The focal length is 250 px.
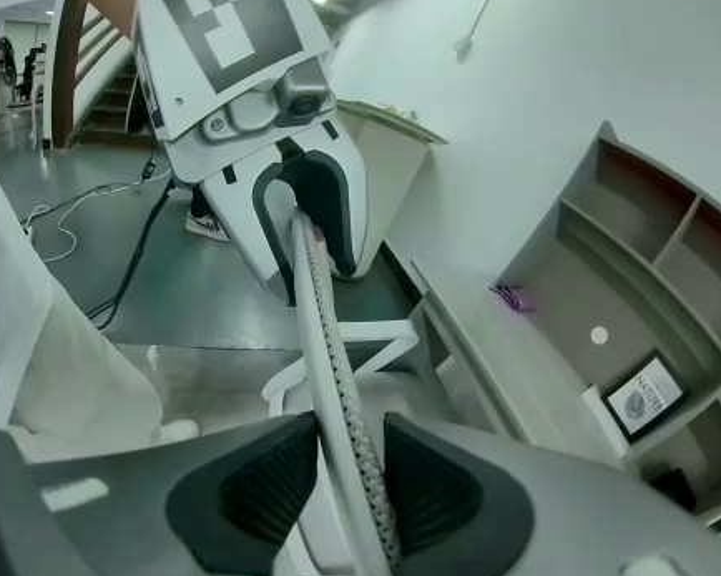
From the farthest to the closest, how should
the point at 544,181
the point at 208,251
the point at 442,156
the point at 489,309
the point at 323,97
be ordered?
1. the point at 442,156
2. the point at 208,251
3. the point at 544,181
4. the point at 489,309
5. the point at 323,97

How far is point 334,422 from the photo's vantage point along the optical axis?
0.307 ft

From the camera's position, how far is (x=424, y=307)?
0.661 meters

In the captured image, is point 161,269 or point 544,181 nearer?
point 544,181

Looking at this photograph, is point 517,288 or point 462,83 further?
point 462,83

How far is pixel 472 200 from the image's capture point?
1008mm

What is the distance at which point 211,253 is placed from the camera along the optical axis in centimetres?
100.6

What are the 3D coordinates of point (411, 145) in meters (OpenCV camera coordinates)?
(0.199, -0.553, 0.892)

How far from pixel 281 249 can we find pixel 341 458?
11.8 cm

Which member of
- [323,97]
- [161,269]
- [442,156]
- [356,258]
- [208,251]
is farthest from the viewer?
[442,156]

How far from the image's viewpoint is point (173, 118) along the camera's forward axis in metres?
0.089

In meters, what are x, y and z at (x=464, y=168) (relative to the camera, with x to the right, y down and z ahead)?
(0.478, -0.548, 1.051)

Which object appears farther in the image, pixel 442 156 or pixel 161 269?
pixel 442 156

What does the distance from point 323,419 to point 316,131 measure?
0.534 ft

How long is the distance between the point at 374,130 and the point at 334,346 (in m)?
0.988

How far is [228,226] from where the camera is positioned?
0.131 meters

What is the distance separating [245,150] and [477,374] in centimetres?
53.0

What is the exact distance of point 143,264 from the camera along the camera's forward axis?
0.813 m

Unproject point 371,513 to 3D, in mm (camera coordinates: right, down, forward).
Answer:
(4, 78, 69)

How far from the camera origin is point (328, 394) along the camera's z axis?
0.330 feet

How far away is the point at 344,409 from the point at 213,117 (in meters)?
0.156

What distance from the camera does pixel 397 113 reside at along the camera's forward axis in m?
1.248

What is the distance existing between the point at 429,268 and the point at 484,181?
58.5 centimetres
